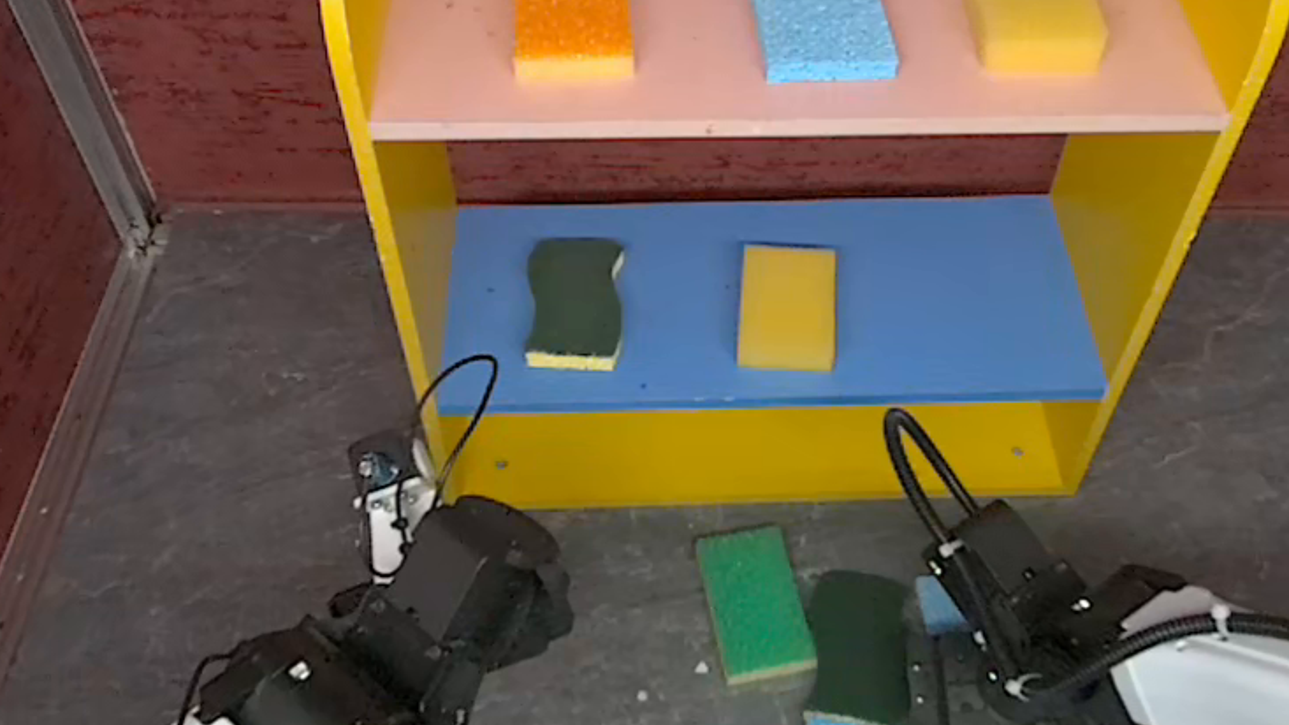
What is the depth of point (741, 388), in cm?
93.1
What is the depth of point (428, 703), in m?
0.587
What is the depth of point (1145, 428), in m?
1.092
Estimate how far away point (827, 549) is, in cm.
101.0
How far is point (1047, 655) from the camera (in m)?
0.679
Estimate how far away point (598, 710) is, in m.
0.928
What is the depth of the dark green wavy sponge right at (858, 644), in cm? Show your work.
True span ≈ 11.2 cm
Edge pixels: (858, 572), (858, 717)
Apparent span = 717 − 572 = 145 px
Focal length ≈ 1270 px
Distance = focal length × true span / apparent span = 1270 × 11.2 / 145 = 98.1 cm
